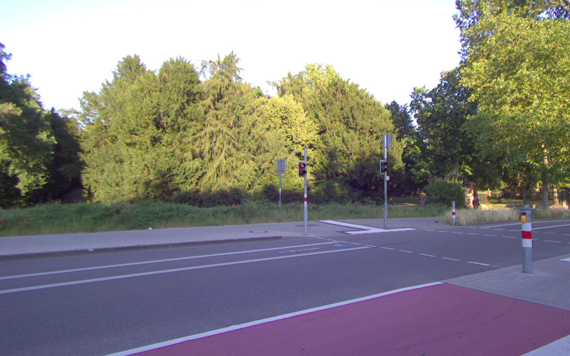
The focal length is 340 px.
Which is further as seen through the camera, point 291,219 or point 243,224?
point 291,219

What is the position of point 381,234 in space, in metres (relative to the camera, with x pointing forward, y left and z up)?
(12.85, -3.64, -2.06)

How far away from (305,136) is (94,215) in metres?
26.2

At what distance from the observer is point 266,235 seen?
12.4m

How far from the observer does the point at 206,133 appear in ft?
113

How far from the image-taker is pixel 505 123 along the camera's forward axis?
23.8 metres

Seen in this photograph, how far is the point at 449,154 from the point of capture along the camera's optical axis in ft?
153

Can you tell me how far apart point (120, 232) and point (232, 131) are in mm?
23753

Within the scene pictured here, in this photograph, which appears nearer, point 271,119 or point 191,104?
point 191,104

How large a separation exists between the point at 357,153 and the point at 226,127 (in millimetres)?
14236

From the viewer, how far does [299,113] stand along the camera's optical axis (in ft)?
130

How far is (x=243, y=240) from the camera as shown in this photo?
11742 millimetres

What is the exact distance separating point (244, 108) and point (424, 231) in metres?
25.6

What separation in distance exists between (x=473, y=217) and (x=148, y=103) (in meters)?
27.8

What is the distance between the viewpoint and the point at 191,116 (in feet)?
119

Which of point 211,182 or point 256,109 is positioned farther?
point 256,109

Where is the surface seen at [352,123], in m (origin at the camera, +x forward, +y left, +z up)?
(39.50, -7.72, 6.07)

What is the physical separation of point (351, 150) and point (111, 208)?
30.4 meters

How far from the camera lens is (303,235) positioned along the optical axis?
13.2 m

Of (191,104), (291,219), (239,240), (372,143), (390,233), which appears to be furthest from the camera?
(372,143)

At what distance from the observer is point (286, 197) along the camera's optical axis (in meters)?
34.7

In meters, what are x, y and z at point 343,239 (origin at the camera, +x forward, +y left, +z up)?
(11.60, -1.97, -2.00)

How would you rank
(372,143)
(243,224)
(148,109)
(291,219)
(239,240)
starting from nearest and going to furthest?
(239,240) < (243,224) < (291,219) < (148,109) < (372,143)
